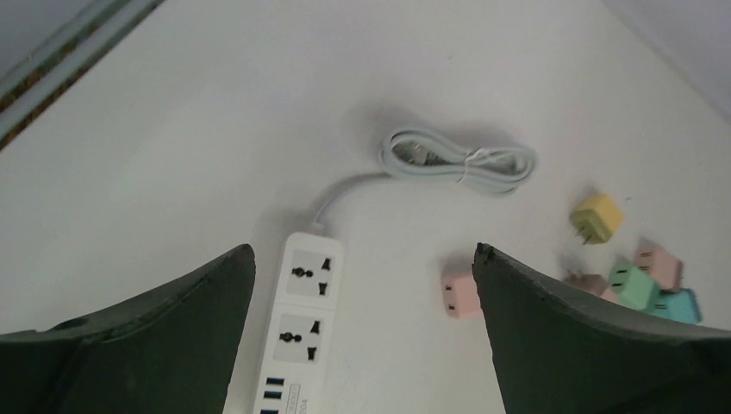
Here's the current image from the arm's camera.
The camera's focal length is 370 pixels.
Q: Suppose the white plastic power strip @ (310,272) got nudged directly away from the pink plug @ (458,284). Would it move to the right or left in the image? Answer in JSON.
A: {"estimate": "left"}
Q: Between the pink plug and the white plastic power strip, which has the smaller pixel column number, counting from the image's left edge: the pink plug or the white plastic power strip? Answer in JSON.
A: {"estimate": "the white plastic power strip"}
